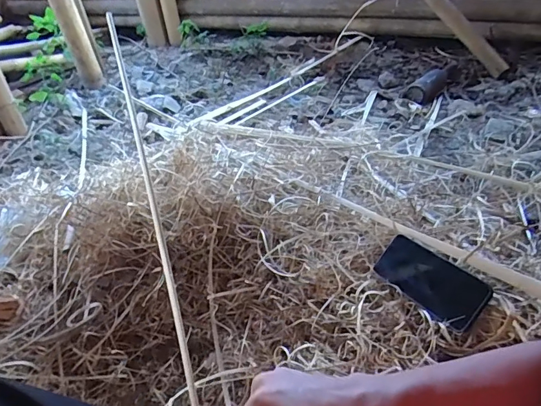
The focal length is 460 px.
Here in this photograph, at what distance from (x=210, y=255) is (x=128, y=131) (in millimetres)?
911

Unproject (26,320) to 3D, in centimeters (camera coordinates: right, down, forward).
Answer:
(-43.3, 20.8, 80.8)

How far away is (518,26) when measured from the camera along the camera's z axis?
1.802 m

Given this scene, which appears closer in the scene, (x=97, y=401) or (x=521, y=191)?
(x=97, y=401)

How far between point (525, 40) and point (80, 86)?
1.841m

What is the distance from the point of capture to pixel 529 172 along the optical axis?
110.7 cm

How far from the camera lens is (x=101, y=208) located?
87.2cm

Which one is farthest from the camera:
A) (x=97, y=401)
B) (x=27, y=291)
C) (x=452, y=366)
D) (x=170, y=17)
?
(x=170, y=17)

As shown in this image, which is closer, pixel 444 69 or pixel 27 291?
pixel 27 291

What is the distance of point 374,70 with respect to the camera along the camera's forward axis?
184.8 centimetres

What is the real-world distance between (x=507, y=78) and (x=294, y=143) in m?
1.033

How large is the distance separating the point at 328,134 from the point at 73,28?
116.1 centimetres

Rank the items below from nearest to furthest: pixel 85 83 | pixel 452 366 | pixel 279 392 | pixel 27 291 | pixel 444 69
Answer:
pixel 279 392, pixel 452 366, pixel 27 291, pixel 444 69, pixel 85 83

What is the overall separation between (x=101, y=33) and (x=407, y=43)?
1.447m

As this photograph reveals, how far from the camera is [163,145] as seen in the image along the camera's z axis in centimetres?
140.6

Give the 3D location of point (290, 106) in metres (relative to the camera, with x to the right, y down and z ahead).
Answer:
(0.070, -0.340, 1.617)

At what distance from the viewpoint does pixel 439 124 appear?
4.844 ft

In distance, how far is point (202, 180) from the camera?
0.839 meters

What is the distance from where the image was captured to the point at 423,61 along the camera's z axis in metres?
1.864

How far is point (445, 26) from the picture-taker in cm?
183.8

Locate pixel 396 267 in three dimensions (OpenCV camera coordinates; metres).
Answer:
(0.203, 0.103, 0.732)

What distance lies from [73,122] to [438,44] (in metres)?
1.494

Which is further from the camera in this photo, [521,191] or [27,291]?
[521,191]
